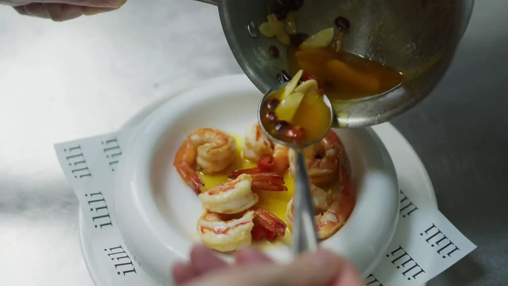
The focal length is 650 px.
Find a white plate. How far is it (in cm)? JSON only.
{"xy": [179, 207], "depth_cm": 52.1}
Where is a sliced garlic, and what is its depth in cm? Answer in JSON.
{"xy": [319, 39], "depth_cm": 51.9}
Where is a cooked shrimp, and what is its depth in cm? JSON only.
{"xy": [235, 229], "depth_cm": 46.6}
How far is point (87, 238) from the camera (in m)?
0.501
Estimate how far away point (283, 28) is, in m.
0.512
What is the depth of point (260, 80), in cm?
50.1
